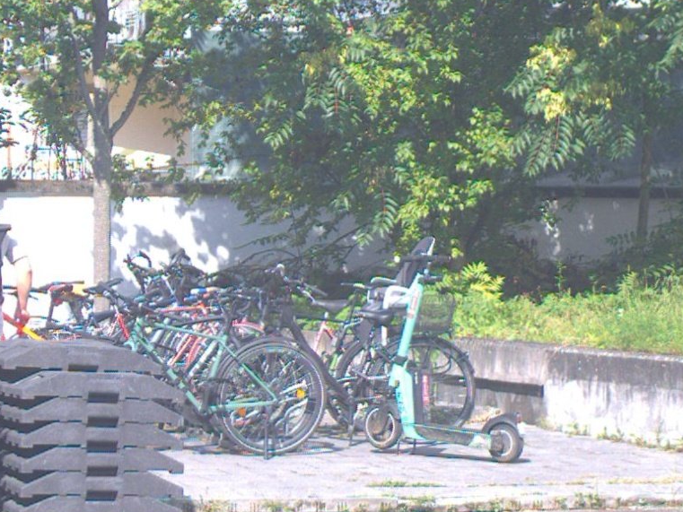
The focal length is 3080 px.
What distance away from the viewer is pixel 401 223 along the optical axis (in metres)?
24.1

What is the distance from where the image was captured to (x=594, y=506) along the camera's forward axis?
16.7 m

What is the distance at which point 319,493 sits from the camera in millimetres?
16583

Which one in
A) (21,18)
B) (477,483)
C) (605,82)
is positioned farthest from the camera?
(21,18)

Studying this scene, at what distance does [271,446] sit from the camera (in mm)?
18941

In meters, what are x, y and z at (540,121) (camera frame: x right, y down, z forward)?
(1.57, -1.05, 24.34)

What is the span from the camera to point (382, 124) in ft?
78.4

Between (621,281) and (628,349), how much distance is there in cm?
386

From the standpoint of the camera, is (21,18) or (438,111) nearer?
(438,111)

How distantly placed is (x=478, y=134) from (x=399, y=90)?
1567 millimetres

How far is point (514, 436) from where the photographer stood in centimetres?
1853

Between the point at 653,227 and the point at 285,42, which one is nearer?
the point at 285,42

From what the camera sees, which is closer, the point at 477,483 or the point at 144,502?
the point at 144,502

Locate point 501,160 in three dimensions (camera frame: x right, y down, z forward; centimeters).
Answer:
(125, -75, 2435)

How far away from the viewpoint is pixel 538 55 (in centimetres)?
2501

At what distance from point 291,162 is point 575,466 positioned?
33.8 ft

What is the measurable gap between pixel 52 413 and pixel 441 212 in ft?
32.0

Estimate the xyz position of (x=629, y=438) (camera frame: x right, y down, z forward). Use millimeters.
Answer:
(1882, 1193, 20318)

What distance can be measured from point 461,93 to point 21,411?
908 cm

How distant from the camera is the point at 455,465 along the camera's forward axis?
18.4 metres

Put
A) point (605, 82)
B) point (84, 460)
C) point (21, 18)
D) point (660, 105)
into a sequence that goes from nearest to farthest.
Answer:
1. point (84, 460)
2. point (605, 82)
3. point (660, 105)
4. point (21, 18)

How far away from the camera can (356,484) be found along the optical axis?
17.1 metres

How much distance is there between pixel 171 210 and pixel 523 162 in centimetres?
511
